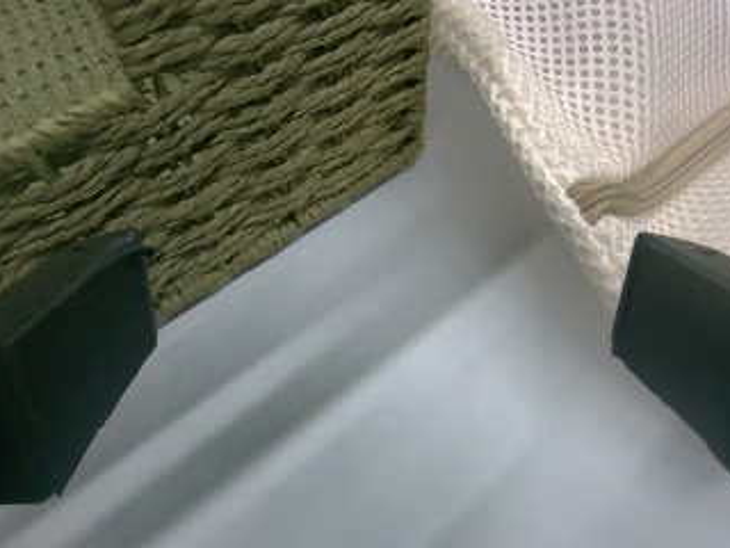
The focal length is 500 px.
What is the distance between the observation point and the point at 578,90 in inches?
6.57

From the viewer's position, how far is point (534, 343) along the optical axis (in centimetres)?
14.2

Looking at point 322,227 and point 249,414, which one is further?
point 322,227

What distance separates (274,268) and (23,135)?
7.9 centimetres

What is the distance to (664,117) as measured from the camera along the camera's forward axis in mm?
174

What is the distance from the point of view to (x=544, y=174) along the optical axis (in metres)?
0.136

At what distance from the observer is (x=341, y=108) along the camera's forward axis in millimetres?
147

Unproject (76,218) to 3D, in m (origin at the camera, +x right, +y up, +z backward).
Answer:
(-0.066, 0.013, -0.110)

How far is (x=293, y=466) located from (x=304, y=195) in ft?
0.263

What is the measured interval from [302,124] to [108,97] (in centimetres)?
5.2

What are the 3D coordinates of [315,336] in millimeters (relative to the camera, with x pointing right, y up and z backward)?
(-14, -18, -145)

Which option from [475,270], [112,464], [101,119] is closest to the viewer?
[101,119]

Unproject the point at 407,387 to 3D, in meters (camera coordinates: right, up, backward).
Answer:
(0.011, -0.031, -0.135)

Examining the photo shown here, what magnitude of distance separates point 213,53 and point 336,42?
36 millimetres

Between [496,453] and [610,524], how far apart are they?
28 mm

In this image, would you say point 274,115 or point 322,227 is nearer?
point 274,115

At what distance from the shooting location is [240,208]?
0.142m

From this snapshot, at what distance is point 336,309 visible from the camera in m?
0.150

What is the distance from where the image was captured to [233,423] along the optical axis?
13.0 cm

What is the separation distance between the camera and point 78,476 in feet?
0.401

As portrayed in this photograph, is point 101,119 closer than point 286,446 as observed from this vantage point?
Yes

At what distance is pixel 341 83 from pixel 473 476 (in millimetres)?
110

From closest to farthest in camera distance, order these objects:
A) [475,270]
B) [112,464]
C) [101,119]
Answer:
[101,119] → [112,464] → [475,270]
